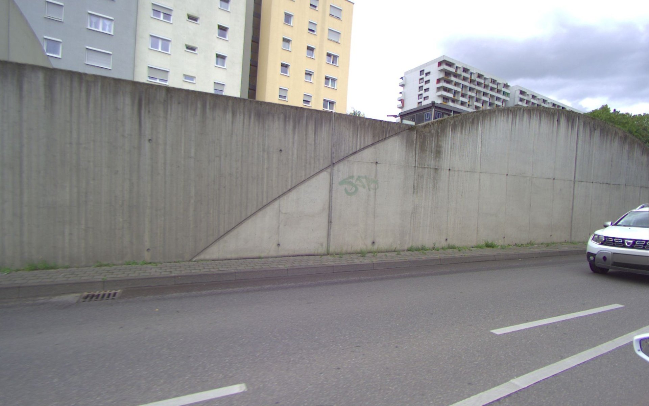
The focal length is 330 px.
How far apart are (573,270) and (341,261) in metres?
5.39

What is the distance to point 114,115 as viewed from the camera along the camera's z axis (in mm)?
5925

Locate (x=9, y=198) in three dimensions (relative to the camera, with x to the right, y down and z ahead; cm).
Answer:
(-511, -11, 535)

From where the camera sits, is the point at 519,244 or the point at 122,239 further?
the point at 519,244

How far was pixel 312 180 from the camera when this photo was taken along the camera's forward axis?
302 inches

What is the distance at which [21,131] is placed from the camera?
212 inches

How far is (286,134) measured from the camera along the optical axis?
7383 millimetres

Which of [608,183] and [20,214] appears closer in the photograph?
[20,214]

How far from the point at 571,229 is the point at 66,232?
15.5 meters

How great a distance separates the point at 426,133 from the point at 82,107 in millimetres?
7729

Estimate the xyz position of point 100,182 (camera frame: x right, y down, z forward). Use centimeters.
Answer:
(-401, -40, 589)

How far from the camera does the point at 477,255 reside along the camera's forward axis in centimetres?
887

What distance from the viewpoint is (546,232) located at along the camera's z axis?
471 inches

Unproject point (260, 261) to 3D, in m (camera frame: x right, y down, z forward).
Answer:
(-1.34, 1.08, 6.71)

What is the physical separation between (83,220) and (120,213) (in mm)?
565

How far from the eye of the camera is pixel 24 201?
543 centimetres

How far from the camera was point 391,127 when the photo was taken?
28.3ft

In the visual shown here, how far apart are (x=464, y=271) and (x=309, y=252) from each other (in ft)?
11.4

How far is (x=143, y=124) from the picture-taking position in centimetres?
615

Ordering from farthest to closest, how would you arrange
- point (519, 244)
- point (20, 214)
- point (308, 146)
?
point (519, 244)
point (308, 146)
point (20, 214)

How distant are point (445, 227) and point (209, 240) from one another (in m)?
6.54

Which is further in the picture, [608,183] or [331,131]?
[608,183]

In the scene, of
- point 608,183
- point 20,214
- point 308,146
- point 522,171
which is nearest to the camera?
point 20,214
